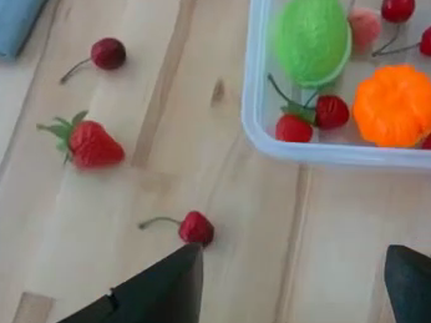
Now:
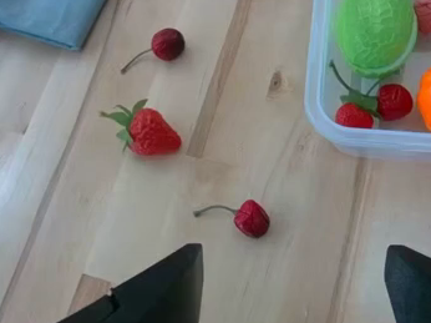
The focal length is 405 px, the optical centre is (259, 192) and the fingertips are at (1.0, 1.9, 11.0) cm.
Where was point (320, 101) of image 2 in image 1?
[258, 117]
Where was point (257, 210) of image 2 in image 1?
[201, 222]
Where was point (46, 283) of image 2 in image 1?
out of view
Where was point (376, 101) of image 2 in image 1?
[315, 112]
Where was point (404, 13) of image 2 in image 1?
[337, 28]
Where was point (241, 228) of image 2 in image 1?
[185, 240]
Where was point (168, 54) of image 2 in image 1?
[109, 64]
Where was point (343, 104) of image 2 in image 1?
[283, 115]
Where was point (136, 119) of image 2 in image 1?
[76, 131]
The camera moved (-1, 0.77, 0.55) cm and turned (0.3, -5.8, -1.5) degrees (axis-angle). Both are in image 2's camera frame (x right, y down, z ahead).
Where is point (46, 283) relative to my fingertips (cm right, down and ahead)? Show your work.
In image 1: out of view, so can't triangulate
Depth by eye ≈ 27.3 cm
Right of the camera ≈ -14.5 cm
Down from the camera ≈ 6.2 cm
Offset = (right, down, depth) − fingertips = (-14.5, 6.2, 27.3) − (1.0, 1.9, 11.0) = (-15.5, 4.3, 16.3) cm
Between the fingers? no
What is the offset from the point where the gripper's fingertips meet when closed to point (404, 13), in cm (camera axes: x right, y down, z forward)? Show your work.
In image 1: (337, 28)
Lens distortion: small
Without the rotation = (337, 28) rotated by (-0.3, 5.8, 1.5) degrees = (385, 29)
Shift in x = 385 − 404 = -19 px
Pixels from centre = 385 − 259 = 126 px
Depth = (focal length × move right − pixels from centre × move ahead) / shift = (405 × (-1) − 126 × 0.55) / (-19) = (-405 − 69.3) / (-19) = -474.3 / (-19) = 25.0 cm
Right of the camera = (x − centre x) × depth / focal length = (404 − 259) × 25.0 / 405 = 9.0 cm
Down from the camera = (y − centre y) × depth / focal length = (13 − 192) × 25.0 / 405 = -11.0 cm
Offset = (right, down, depth) − fingertips = (9.0, -11.0, 25.0) − (1.0, 1.9, 11.0) = (8.0, -12.9, 14.0) cm
Between the fingers? no
